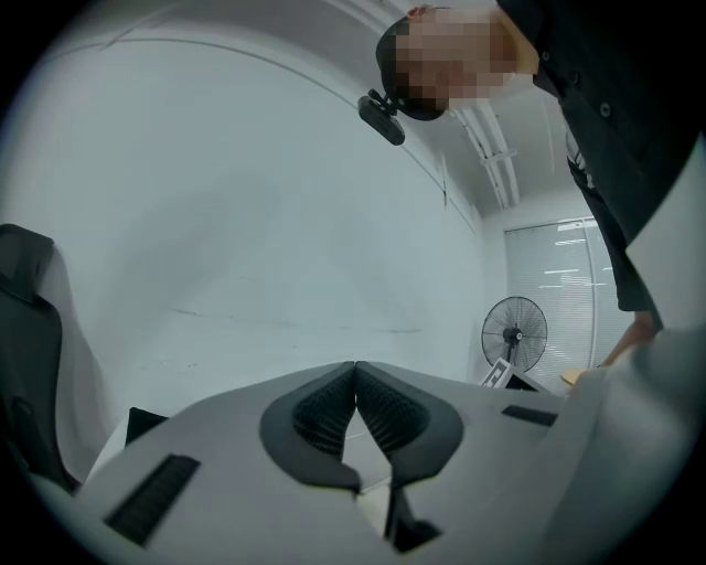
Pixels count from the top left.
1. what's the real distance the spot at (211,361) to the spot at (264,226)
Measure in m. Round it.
0.37 m.
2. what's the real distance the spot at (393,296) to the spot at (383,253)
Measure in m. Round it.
0.19 m.
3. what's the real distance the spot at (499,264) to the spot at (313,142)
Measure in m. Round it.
2.38 m.
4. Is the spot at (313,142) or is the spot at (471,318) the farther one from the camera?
The spot at (471,318).
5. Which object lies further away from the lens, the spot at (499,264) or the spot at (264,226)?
The spot at (499,264).
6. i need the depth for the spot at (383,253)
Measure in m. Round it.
0.68 m.
